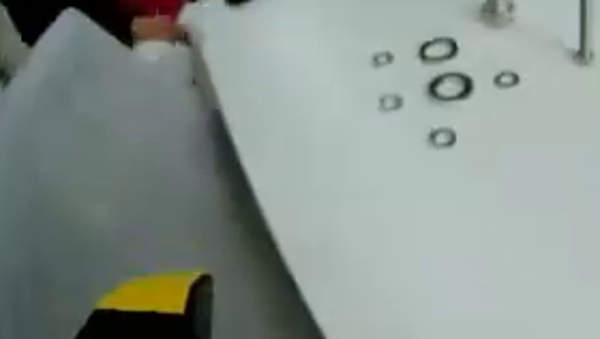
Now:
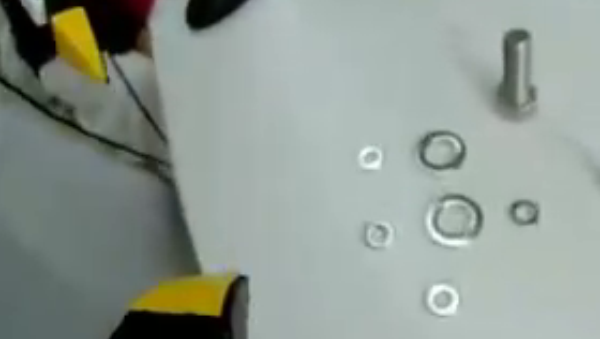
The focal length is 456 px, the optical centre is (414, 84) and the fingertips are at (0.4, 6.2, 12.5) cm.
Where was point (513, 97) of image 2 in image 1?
[494, 7]
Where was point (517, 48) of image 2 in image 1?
out of view
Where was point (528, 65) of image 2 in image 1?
out of view
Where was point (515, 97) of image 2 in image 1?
[496, 7]
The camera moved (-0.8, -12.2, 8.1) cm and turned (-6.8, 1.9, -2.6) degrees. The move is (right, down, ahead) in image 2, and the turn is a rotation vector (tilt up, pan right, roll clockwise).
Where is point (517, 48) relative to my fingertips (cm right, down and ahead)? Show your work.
Same point in image 1: out of view, so can't triangulate
Depth by eye ≈ 27.5 cm
Right of the camera = (x − centre x) × depth ÷ focal length = (517 − 414) × 27.5 ÷ 456 = 6.2 cm
Down from the camera = (y − centre y) × depth ÷ focal length = (48 − 84) × 27.5 ÷ 456 = -2.2 cm
Offset = (right, down, depth) − fingertips = (6.2, -2.2, 27.5) − (0.4, 6.2, 12.5) = (5.8, -8.4, 15.0) cm
Between the fingers? no
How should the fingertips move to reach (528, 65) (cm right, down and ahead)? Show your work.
Same point in image 1: out of view, so can't triangulate
Depth by eye ≈ 28.7 cm
Right of the camera = (x − centre x) × depth ÷ focal length = (528 − 414) × 28.7 ÷ 456 = 7.2 cm
Down from the camera = (y − centre y) × depth ÷ focal length = (65 − 84) × 28.7 ÷ 456 = -1.2 cm
Offset = (right, down, depth) − fingertips = (7.2, -1.2, 28.7) − (0.4, 6.2, 12.5) = (6.8, -7.4, 16.2) cm
Between the fingers? no
